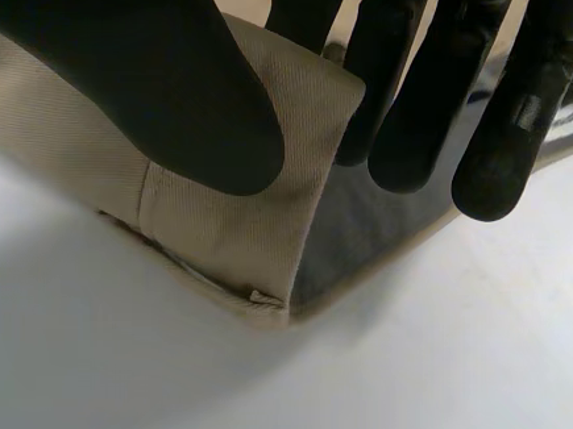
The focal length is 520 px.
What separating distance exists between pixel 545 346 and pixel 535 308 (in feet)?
0.051

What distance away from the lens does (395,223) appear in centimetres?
18.9

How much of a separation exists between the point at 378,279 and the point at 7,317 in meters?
0.108

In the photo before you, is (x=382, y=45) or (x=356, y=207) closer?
(x=382, y=45)

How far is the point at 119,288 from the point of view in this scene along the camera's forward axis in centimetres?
14.0

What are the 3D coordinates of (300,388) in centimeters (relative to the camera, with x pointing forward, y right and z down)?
(14.6, 0.4, 4.9)

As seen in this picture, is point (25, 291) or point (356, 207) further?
point (356, 207)

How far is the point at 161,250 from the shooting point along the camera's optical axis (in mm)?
147

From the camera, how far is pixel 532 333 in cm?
19.3

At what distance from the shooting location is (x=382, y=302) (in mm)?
171

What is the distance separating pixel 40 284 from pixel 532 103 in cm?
12.4

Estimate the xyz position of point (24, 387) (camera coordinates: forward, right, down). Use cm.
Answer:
(12.4, -6.0, 4.0)

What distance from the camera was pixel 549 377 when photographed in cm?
18.6

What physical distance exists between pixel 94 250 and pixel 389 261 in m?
0.095

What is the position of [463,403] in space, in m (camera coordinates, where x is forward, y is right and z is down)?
(0.165, 0.057, 0.061)

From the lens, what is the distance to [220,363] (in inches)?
5.56

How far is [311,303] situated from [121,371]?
0.057 meters

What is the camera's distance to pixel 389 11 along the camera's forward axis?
5.06 inches

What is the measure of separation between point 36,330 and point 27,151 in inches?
1.83

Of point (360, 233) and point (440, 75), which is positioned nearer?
point (440, 75)

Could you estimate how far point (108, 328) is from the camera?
13.5 centimetres
